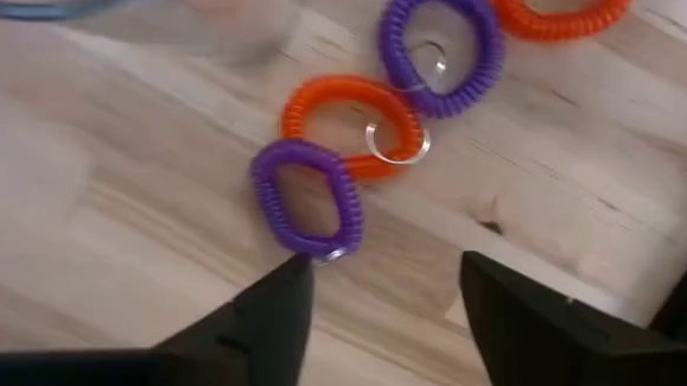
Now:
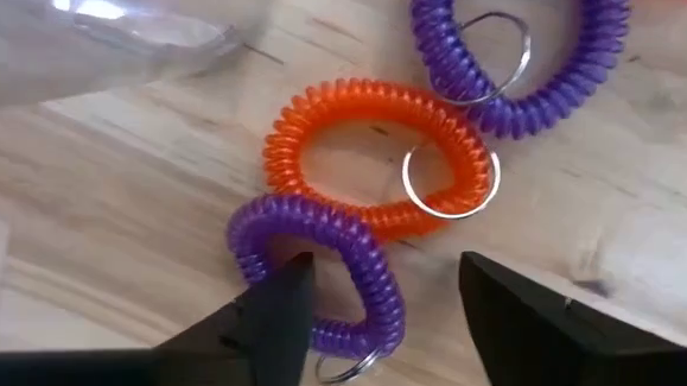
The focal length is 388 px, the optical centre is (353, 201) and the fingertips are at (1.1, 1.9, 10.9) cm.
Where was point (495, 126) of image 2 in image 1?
[426, 109]
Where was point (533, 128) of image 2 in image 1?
[449, 113]
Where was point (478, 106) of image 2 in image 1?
[416, 95]
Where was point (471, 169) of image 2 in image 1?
[410, 134]
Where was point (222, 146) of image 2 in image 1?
[252, 111]
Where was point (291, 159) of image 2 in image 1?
[298, 119]
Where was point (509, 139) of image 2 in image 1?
[435, 118]
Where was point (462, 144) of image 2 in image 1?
[405, 118]
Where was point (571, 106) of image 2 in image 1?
[472, 100]
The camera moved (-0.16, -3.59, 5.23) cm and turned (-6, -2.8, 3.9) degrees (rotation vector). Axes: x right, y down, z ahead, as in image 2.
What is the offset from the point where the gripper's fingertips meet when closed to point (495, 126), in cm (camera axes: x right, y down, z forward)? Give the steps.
Match in image 1: (426, 109)
Lens distortion: small
With the camera's turn undone = (426, 109) rotated by (6, 2.8, -3.9) degrees = (440, 58)
Disparity in y = 58 − 126 = -68 px
Pixels from centre = 58 − 201 = -143 px
Depth = (focal length × move down − pixels from centre × move ahead) / disparity = (388 × (-3.59) − (-143) × 5.23) / (-68) = (-1392.92 − (-747.89)) / (-68) = -645.03 / (-68) = 9.5 cm
Right of the camera = (x − centre x) × depth / focal length = (495 − 353) × 9.5 / 388 = 3.5 cm
Down from the camera = (y − centre y) × depth / focal length = (126 − 201) × 9.5 / 388 = -1.8 cm
Offset = (right, down, depth) − fingertips = (3.5, -1.8, 9.5) − (1.1, 1.9, 10.9) = (2.4, -3.7, -1.4) cm
Between the fingers? no
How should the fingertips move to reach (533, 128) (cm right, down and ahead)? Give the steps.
Match in image 1: (449, 113)
Lens distortion: small
With the camera's turn undone = (449, 113) rotated by (6, 2.8, -3.9) degrees = (465, 60)
Disparity in x = 465 − 533 = -68 px
Pixels from centre = 465 − 353 = 112 px
Depth = (focal length × move right − pixels from centre × move ahead) / disparity = (388 × (-0.16) − 112 × 5.23) / (-68) = (-62.08 − 585.76) / (-68) = -647.84 / (-68) = 9.5 cm
Right of the camera = (x − centre x) × depth / focal length = (533 − 353) × 9.5 / 388 = 4.4 cm
Down from the camera = (y − centre y) × depth / focal length = (128 − 201) × 9.5 / 388 = -1.8 cm
Offset = (right, down, depth) − fingertips = (4.4, -1.8, 9.5) − (1.1, 1.9, 10.9) = (3.3, -3.7, -1.4) cm
Between the fingers? no
